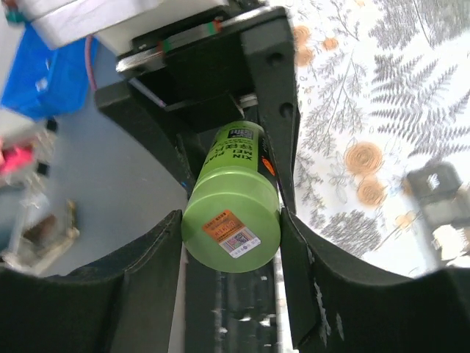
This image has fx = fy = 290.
distance gripper fingertips→the green pill bottle @ (230, 231)?
12 millimetres.
